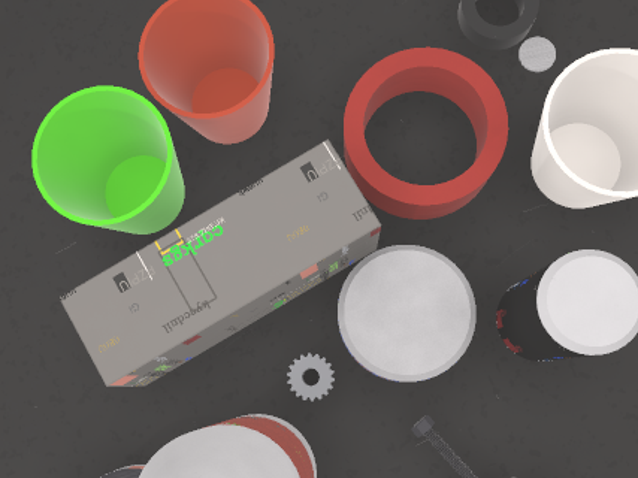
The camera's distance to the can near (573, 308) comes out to 0.447 metres.
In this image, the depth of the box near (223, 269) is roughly 0.496 metres.
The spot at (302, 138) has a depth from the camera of 0.604 metres.
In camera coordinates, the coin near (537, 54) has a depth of 0.606 metres.
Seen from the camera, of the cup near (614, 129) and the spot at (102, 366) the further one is the cup near (614, 129).
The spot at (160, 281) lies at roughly 0.496 metres from the camera.
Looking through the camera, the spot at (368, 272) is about 0.553 metres away.
